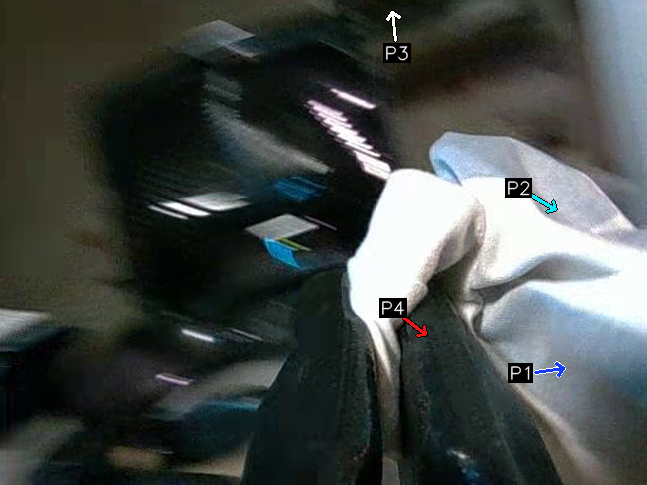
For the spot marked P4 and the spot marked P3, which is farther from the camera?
the spot marked P3
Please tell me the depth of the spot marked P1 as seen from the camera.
80 millimetres
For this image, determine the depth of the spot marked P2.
96 millimetres
